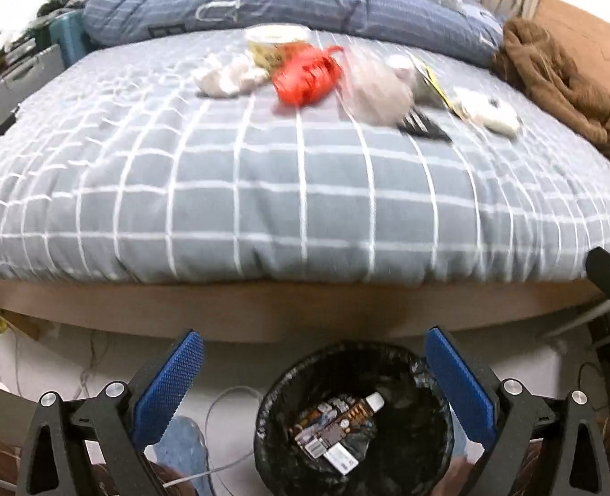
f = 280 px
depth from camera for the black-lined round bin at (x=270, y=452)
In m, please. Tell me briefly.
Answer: The black-lined round bin at (x=270, y=452) sits 0.292 meters from the camera.
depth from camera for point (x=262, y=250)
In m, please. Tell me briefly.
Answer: Point (x=262, y=250) sits 0.187 meters from the camera.
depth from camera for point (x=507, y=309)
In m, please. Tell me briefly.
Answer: Point (x=507, y=309) sits 0.350 meters from the camera.
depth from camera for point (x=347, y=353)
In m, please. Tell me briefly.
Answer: Point (x=347, y=353) sits 0.380 meters from the camera.
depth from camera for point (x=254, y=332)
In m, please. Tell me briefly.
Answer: Point (x=254, y=332) sits 0.342 meters from the camera.
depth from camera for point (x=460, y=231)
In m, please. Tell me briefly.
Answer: Point (x=460, y=231) sits 0.196 meters from the camera.
